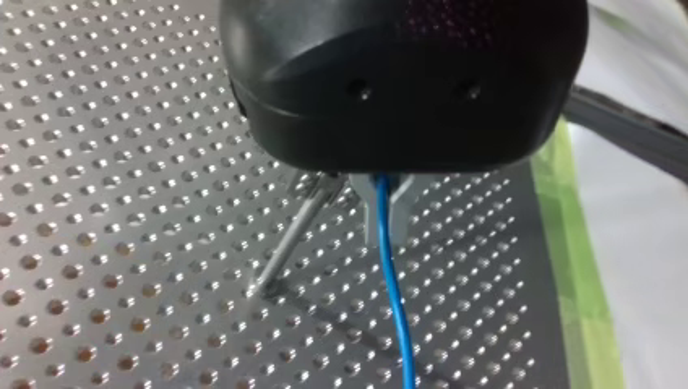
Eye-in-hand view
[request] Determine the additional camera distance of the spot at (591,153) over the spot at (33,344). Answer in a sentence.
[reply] Behind the spot at (33,344), at a greater camera distance, sits the spot at (591,153), by 26.2 centimeters.
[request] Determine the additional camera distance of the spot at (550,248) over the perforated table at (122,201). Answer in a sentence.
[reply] Behind the perforated table at (122,201), at a greater camera distance, sits the spot at (550,248), by 11.6 centimeters.
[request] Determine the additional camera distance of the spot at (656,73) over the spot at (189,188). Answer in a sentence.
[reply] Behind the spot at (189,188), at a greater camera distance, sits the spot at (656,73), by 37.7 centimeters.
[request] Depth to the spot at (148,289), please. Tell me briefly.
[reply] The spot at (148,289) sits 27.1 centimeters from the camera.
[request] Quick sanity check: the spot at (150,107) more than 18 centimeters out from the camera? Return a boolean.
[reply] true
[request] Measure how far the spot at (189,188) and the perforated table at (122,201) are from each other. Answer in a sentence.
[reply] A string stretched from the spot at (189,188) to the perforated table at (122,201) would measure 3.9 centimeters.
